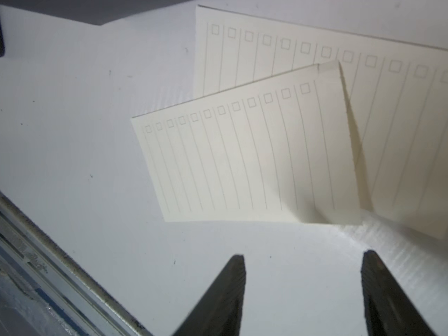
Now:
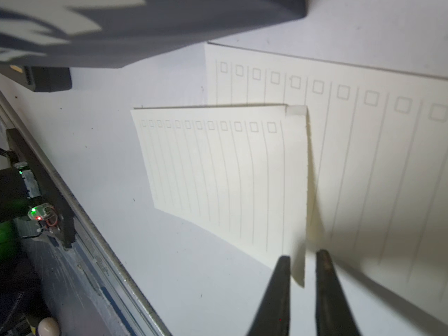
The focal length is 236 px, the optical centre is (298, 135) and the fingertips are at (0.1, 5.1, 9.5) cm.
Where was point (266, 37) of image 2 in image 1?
[256, 2]
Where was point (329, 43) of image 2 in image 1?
[313, 9]
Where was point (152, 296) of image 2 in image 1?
[109, 284]
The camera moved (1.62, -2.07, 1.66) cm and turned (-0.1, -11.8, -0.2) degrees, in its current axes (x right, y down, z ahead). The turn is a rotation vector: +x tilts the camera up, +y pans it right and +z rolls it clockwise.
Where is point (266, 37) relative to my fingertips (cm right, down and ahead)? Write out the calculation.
Match in image 1: (256, 2)
Lens distortion: small
Without the rotation = (256, 2) rotated by (0.1, 11.8, 0.2) degrees = (305, 3)
Shift in x = 305 - 266 = 39 px
Pixels from centre = 305 - 298 = 7 px
Depth = (focal length * move right - pixels from centre * move ahead) / shift = (236 * 1.62 - 7 * 1.66) / 39 = (382.32 - 11.62) / 39 = 370.7 / 39 = 9.5 cm
Right of the camera: about -1.3 cm
Down from the camera: about -3.7 cm
From the fingertips = (right, down, depth) - fingertips = (-1.3, -3.7, 9.5) - (0.1, 5.1, 9.5) = (-1.4, -8.8, 0.0) cm
Between the fingers? no
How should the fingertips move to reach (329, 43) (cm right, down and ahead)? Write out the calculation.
Match in image 1: (313, 9)
Lens distortion: small, but non-square pixels can throw off triangulation
Depth by eye: about 8.0 cm
Right of the camera: about 1.1 cm
Down from the camera: about -2.9 cm
From the fingertips = (right, down, depth) - fingertips = (1.1, -2.9, 8.0) - (0.1, 5.1, 9.5) = (1.0, -8.0, -1.5) cm
Between the fingers? no
